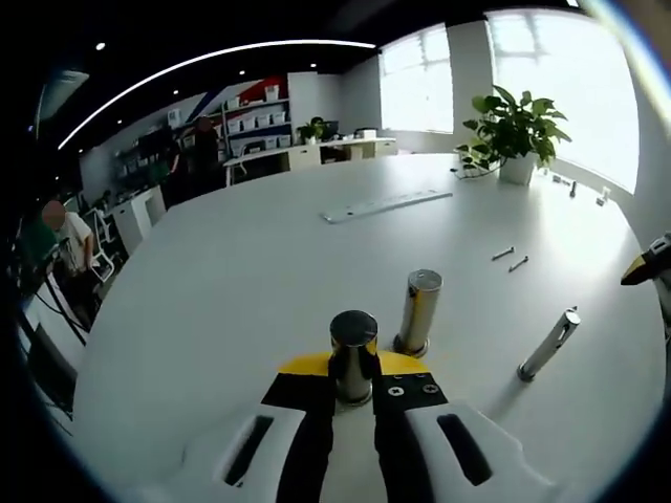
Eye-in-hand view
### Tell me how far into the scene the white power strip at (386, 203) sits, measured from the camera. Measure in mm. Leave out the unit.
406

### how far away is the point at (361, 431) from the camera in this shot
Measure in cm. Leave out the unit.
10.1

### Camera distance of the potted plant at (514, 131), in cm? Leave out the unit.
48.6

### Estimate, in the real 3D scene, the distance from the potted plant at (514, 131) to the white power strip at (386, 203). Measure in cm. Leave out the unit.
56.1

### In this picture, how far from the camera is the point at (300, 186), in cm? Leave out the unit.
58.6

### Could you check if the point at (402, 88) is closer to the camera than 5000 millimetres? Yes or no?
Yes.

